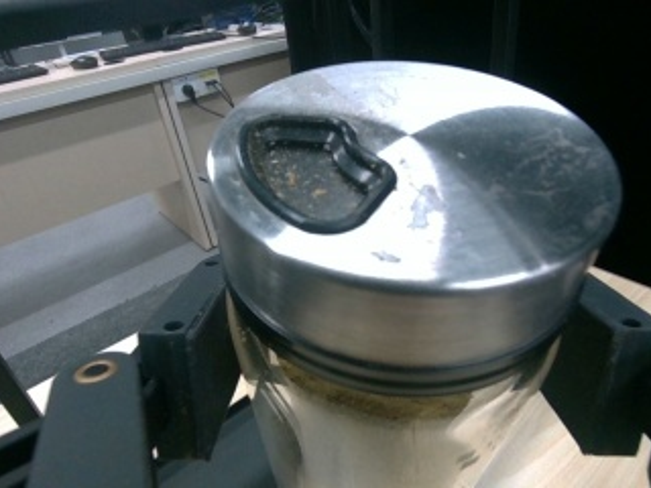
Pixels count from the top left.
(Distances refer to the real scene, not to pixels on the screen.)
What distance separates the spot at (49, 68) from the spot at (328, 39)? Round it. Write numbers in words. Answer: Ninety centimetres
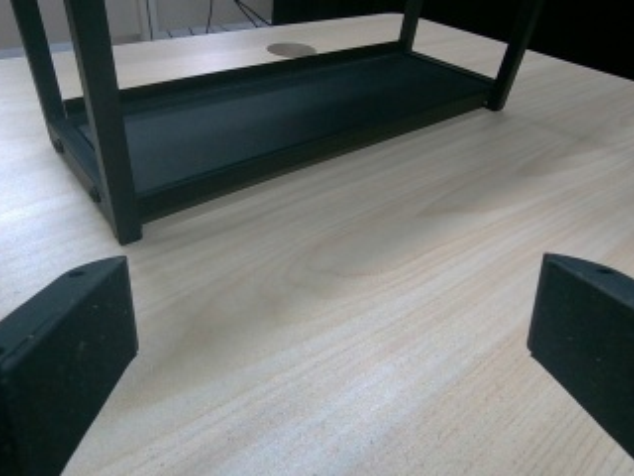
What distance separates the spot at (272, 153) from the spot at (633, 219)? Round it. Write numbers in words. Answer: Twenty centimetres
